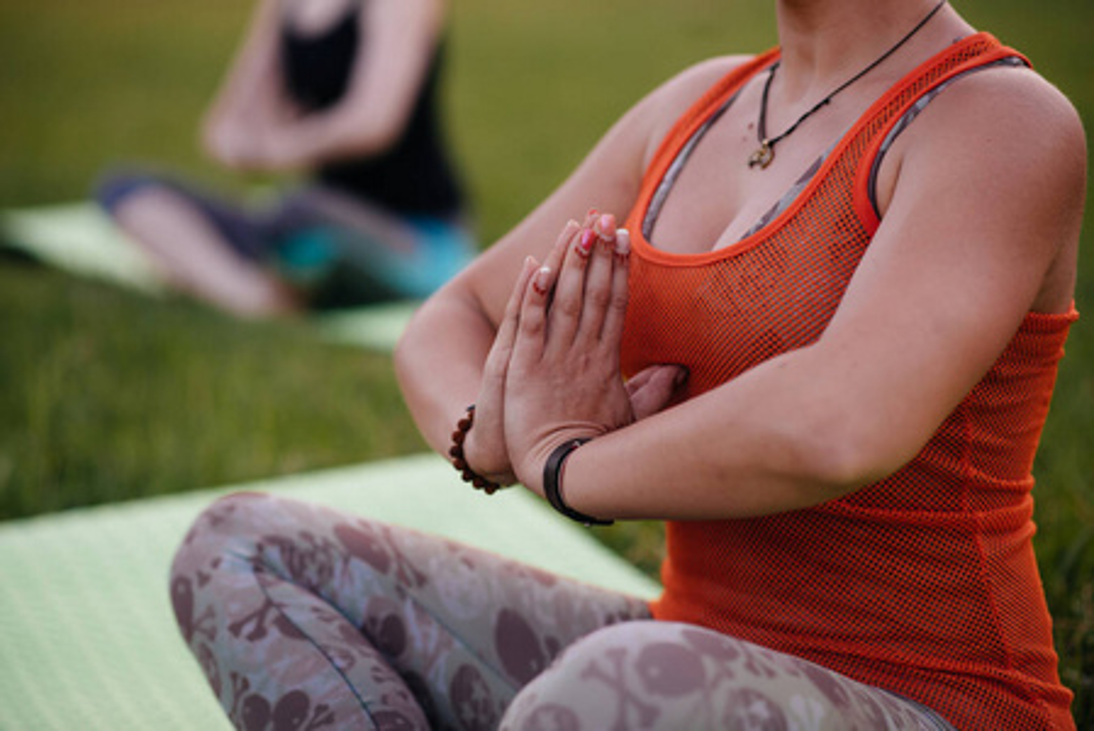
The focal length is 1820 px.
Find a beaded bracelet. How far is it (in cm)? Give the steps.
Position in the image: (464, 461)
Edge pixels: (459, 422), (486, 493)
Apparent size = √((486 − 459)² + (493 − 422)²) = 76 px
Physical size ≈ 5.1 cm
Distance = focal length × physical size ÷ apparent size = 1820 × 5.1 ÷ 76 = 122.1 cm
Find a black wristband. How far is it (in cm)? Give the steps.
Position in the image: (559, 488)
Edge pixels: (556, 447), (578, 522)
Apparent size = √((578 − 556)² + (522 − 447)²) = 78 px
Physical size ≈ 4.8 cm
Distance = focal length × physical size ÷ apparent size = 1820 × 4.8 ÷ 78 = 112.0 cm
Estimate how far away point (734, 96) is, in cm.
129.0
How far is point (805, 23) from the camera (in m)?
1.199
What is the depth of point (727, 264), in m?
1.137
